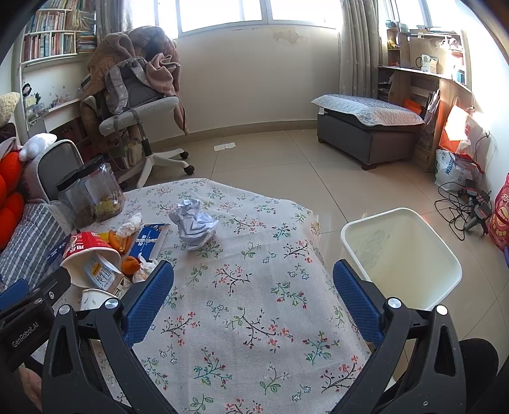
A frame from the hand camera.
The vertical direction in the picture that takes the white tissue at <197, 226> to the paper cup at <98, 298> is down.
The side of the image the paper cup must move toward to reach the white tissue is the right.
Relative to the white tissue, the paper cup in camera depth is closer.
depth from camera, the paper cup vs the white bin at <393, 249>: closer
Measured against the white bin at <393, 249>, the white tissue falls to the left in the image.
